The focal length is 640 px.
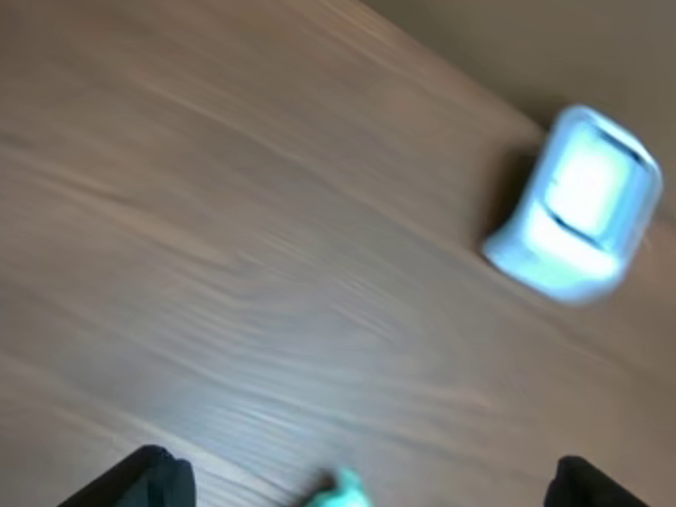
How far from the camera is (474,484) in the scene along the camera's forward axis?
0.467 m

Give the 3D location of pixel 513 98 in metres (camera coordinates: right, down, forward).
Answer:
(0.162, -0.143, 0.579)

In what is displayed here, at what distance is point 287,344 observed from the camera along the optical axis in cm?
44.3

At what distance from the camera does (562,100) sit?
55.8 centimetres

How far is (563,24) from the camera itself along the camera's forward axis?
0.493 meters

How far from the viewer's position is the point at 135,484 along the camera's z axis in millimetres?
81

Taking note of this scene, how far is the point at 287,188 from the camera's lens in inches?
18.65

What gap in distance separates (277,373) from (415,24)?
0.328 metres

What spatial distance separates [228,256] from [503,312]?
8.97 inches

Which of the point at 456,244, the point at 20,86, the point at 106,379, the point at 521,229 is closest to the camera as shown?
the point at 106,379

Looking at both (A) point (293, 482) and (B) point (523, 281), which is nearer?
(A) point (293, 482)

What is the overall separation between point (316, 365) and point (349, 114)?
0.202 meters

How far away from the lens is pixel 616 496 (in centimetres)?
7.6

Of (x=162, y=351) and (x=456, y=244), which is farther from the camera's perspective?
(x=456, y=244)

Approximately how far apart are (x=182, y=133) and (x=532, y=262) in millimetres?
283

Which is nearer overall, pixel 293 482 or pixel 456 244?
pixel 293 482

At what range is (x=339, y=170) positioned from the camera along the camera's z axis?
493 mm

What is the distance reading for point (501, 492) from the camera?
0.473 meters

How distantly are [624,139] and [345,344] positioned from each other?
269 mm

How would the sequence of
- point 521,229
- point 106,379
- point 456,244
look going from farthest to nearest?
point 456,244
point 521,229
point 106,379

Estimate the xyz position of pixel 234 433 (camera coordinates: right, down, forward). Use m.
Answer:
(-0.067, 0.118, 0.415)

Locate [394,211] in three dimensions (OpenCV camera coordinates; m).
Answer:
(0.045, -0.033, 0.501)

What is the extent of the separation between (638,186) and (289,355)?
0.302m
